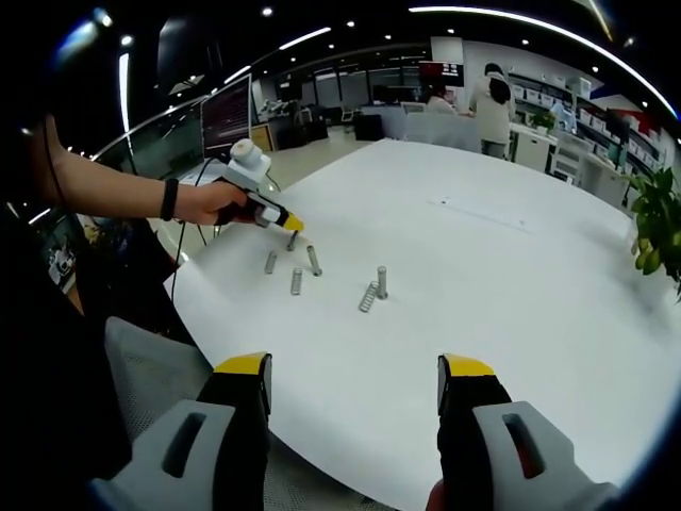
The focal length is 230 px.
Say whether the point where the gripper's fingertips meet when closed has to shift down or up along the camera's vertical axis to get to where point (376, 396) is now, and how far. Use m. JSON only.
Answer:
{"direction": "down", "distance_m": 0.097}

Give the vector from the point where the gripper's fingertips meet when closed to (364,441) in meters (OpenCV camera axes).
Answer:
(0.012, 0.136, 0.062)

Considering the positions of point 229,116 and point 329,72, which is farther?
point 329,72

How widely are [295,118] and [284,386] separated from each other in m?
5.345

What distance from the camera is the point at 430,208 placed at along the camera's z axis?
512 millimetres

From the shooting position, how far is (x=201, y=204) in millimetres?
283

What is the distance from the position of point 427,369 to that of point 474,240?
11.35 inches

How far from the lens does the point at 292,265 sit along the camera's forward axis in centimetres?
41.9

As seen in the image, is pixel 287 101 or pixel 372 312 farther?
pixel 287 101

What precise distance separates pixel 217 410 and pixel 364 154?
3.253 feet

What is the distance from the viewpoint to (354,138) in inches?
172.71

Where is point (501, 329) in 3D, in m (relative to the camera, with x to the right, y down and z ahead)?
(0.218, 0.099, 0.259)

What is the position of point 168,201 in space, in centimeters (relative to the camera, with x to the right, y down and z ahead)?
(-26.6, -8.6, 24.4)

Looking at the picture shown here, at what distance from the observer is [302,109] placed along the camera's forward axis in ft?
14.365

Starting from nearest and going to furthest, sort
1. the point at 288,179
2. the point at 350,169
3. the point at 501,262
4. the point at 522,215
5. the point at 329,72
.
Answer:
the point at 501,262 → the point at 522,215 → the point at 350,169 → the point at 288,179 → the point at 329,72

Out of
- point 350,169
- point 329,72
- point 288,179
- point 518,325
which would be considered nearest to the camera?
point 518,325

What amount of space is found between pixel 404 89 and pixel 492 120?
3431mm

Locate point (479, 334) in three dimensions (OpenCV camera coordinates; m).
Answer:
(0.179, 0.103, 0.262)

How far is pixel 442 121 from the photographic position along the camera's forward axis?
40.63 inches

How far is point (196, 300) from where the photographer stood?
1.232ft

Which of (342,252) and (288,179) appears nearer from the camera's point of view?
(342,252)

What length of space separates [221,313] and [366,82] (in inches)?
221.33

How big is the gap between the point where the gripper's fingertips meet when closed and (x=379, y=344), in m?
0.166

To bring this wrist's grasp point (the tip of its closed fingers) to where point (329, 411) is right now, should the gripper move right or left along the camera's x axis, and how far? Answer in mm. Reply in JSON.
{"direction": "left", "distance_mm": 27}

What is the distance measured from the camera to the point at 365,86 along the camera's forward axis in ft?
13.423

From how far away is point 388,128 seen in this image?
4.047 meters

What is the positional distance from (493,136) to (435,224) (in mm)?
2163
